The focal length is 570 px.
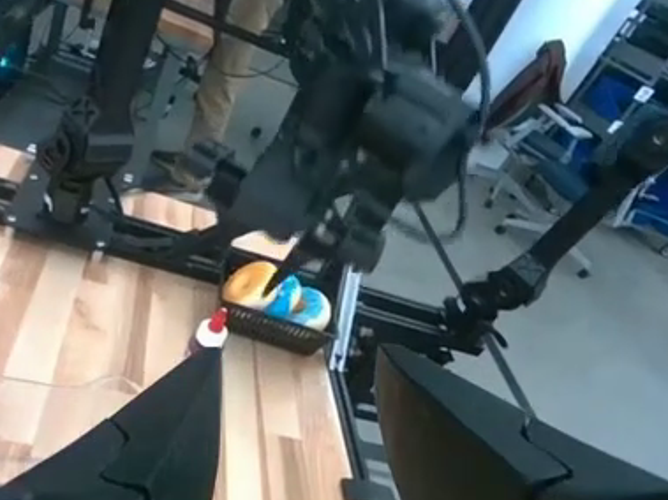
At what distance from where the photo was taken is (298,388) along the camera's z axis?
673 millimetres

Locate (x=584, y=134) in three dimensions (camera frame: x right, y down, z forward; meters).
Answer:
(1.691, -0.786, 4.211)

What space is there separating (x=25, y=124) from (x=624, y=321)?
3.611m

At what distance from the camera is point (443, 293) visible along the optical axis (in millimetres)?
3092

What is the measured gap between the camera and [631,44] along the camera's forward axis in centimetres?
485.6

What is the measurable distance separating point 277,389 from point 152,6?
0.430m

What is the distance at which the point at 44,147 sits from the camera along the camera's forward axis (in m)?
0.640

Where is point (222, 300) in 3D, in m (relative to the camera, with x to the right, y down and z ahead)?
(-0.134, 0.060, 0.669)

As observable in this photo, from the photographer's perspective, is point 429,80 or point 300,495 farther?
point 300,495

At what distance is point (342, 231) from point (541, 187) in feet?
14.786

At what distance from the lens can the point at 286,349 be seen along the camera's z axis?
0.716 metres

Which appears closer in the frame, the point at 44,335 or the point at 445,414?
the point at 445,414

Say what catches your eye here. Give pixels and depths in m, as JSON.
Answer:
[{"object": "small bottle", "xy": [210, 328], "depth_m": 0.533}]

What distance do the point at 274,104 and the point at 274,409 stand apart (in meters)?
3.184

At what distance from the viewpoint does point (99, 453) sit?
0.061m

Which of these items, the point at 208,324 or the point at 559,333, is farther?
the point at 559,333

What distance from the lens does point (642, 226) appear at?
17.286 feet

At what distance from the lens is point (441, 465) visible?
0.264 feet
